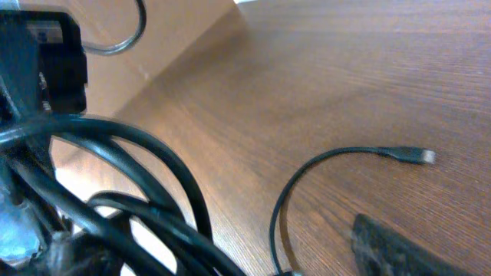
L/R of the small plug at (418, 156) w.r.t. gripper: right
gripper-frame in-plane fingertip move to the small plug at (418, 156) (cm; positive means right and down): (15.7, 3.7)
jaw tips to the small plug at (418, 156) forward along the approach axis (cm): 12.4
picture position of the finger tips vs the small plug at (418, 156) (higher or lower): lower
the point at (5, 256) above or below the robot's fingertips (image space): below
